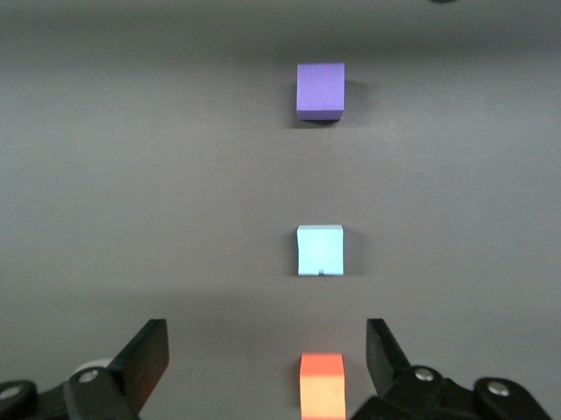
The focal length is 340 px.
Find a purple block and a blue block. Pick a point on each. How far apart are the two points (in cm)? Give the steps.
Purple block: pixel (320, 87), depth ~ 44.3 cm
Blue block: pixel (320, 241), depth ~ 47.7 cm
Gap in the image plane ~ 20.3 cm
Depth gap = 47.7 - 44.3 = 3.4 cm
Straight-line distance = sqrt(gap in the image plane**2 + depth gap**2) = sqrt(20.3**2 + 3.4**2) = 20.6 cm
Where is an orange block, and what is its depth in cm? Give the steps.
Position in the image: (322, 374)
Edge pixels: (300, 386), (344, 386)
Size in the image = 344 - 300 = 44 px
Actual size ~ 5.9 cm
Distance from the camera = focal length * actual size / size in the image = 340 * 5.9 / 44 = 45.6 cm
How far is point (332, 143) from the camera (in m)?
0.50
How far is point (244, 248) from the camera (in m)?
0.52
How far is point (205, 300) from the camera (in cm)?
52.8
